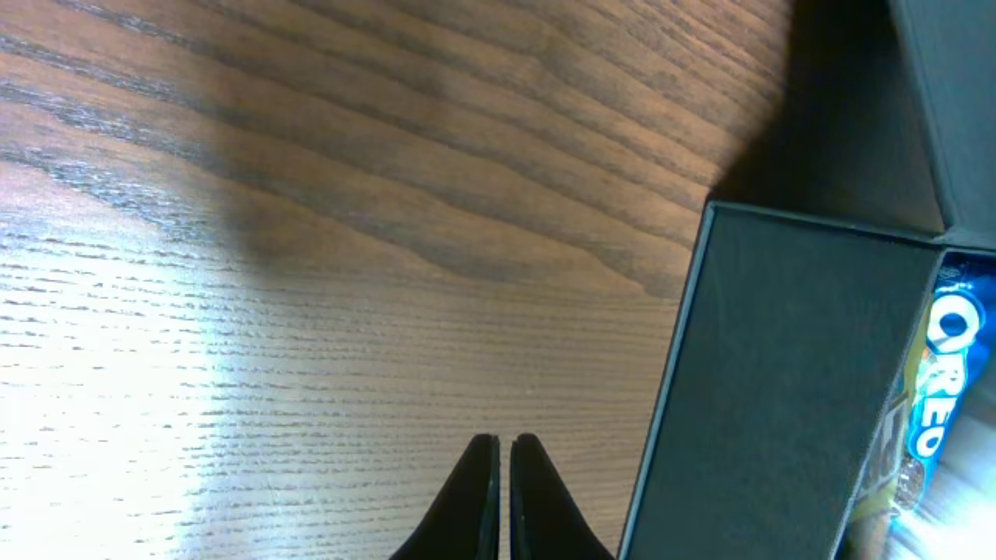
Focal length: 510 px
Relative to my fingertips, how far to the side is the Oreo packet at column 956, row 333?
[A] 23 cm left [B] 23 cm right
Answer: B
What is the distance between the camera and the Oreo packet at column 956, row 333?
[A] 26 cm [B] 16 cm
Answer: A
